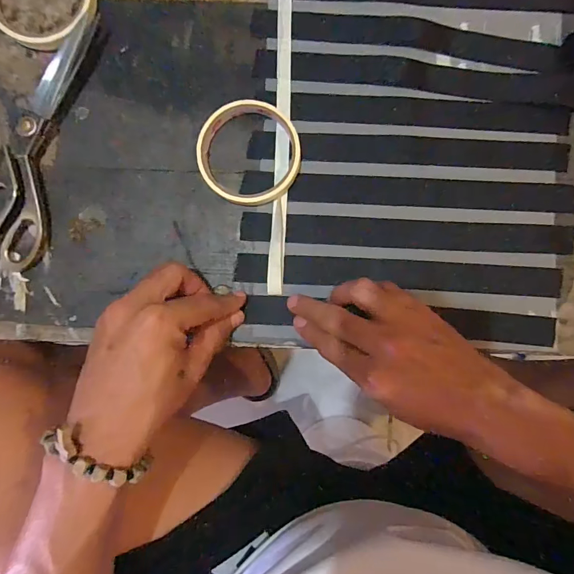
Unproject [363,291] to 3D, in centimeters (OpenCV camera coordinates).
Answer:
(5.5, 0.3, 27.0)

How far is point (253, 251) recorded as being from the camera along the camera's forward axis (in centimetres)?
33.1

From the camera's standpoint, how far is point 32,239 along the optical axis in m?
0.337

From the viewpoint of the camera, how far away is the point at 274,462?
47.2 cm

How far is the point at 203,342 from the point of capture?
0.289 metres

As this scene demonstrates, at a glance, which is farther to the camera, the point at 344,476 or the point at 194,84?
the point at 344,476

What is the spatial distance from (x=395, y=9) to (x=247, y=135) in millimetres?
176

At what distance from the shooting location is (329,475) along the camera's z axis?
18.93 inches

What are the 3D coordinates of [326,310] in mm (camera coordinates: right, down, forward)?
(30, 17, 287)

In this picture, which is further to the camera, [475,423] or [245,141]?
[245,141]

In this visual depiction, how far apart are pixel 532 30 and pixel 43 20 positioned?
1.424 feet

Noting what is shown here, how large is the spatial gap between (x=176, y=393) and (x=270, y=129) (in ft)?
0.753

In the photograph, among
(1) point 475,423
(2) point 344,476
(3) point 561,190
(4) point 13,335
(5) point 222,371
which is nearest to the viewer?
(1) point 475,423

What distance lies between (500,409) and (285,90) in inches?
11.96

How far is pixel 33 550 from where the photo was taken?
9.39 inches

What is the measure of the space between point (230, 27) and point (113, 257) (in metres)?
0.229

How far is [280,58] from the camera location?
0.329 m

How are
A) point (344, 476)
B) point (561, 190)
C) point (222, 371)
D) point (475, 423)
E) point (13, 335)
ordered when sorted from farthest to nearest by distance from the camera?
1. point (222, 371)
2. point (344, 476)
3. point (13, 335)
4. point (561, 190)
5. point (475, 423)

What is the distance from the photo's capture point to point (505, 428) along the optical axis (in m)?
0.245

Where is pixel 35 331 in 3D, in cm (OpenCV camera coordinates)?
(-21.7, 3.7, 34.3)

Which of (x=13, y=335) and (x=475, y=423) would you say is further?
(x=13, y=335)

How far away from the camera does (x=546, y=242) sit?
0.316m

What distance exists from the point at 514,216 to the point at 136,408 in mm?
336
